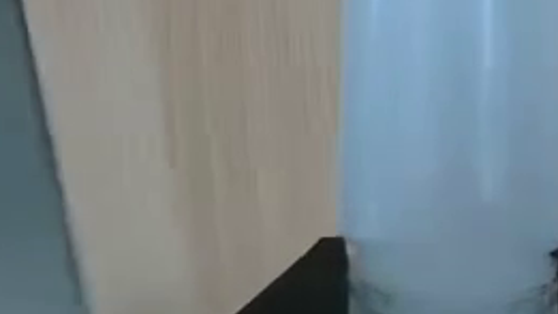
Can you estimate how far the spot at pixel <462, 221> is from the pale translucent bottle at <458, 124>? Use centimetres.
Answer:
roughly 1.4 centimeters
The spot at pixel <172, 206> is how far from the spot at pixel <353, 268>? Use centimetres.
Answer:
roughly 10.1 centimeters
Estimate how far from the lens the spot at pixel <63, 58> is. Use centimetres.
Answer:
roughly 21.1 centimeters
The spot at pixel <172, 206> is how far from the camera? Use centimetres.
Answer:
roughly 19.9 centimeters
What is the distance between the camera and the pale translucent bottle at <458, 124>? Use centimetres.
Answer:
roughly 10.1 centimeters
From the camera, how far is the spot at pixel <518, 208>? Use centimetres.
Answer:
roughly 10.0 centimeters
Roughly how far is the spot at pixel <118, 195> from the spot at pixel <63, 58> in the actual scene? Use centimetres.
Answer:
roughly 4.3 centimeters
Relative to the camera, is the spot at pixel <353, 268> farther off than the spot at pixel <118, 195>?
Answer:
no
